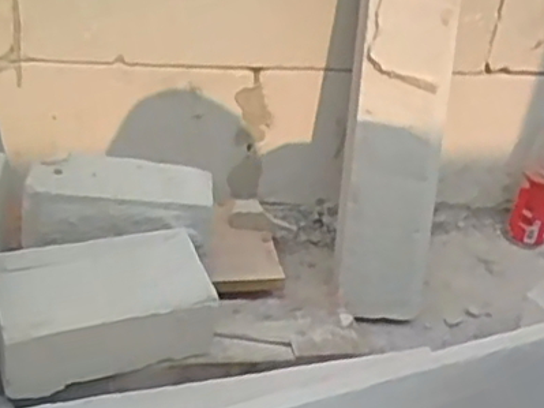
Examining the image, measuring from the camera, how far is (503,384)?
723mm

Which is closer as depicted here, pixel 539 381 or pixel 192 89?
pixel 539 381

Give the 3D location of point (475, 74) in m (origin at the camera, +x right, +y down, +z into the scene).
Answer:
(0.279, -0.179, 1.130)

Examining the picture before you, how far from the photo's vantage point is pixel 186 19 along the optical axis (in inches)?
40.14

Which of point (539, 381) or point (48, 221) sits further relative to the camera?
point (48, 221)

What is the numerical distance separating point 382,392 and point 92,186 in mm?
365

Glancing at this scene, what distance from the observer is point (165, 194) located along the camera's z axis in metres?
0.848

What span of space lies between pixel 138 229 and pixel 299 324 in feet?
0.669

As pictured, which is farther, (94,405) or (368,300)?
(368,300)

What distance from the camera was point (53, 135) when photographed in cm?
100.1

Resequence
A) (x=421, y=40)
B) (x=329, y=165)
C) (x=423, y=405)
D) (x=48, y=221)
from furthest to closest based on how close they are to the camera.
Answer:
(x=329, y=165)
(x=421, y=40)
(x=48, y=221)
(x=423, y=405)

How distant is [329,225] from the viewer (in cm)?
114.5

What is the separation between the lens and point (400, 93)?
2.981 ft

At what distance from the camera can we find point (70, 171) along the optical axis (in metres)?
0.856

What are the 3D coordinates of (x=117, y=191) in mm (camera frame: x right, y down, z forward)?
(-160, -13, 834)

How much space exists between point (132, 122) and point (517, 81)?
544mm

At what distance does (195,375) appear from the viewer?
78.3 centimetres

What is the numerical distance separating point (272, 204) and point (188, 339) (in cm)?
37.4

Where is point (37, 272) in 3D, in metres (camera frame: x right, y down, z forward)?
(-0.216, 0.063, 0.738)

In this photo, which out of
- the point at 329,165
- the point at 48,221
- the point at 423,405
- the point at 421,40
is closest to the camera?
the point at 423,405

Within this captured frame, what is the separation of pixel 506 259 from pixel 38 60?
0.682 meters

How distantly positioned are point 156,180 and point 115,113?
0.180 metres

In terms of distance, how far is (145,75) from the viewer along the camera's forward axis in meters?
0.996
